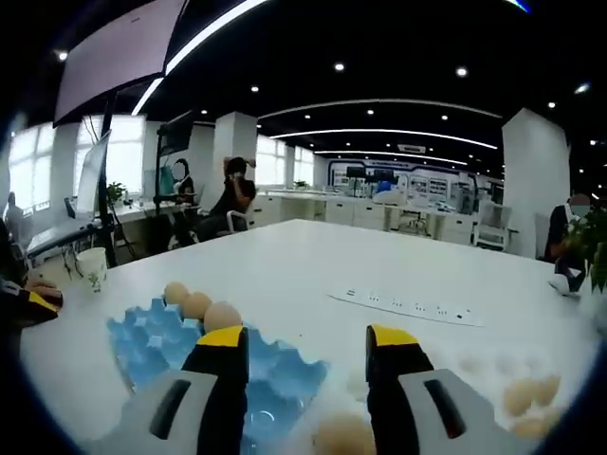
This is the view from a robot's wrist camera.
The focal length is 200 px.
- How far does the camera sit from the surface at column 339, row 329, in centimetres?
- The surface at column 339, row 329 sits about 24.4cm away.
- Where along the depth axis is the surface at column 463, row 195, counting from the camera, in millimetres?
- It's roughly 2321mm from the lens.
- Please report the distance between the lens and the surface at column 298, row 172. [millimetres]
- It's 5599mm away.
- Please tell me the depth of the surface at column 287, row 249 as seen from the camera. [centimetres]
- Around 56.5cm.
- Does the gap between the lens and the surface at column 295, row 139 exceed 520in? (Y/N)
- N
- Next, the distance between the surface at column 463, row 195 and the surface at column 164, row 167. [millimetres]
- About 3682mm apart.
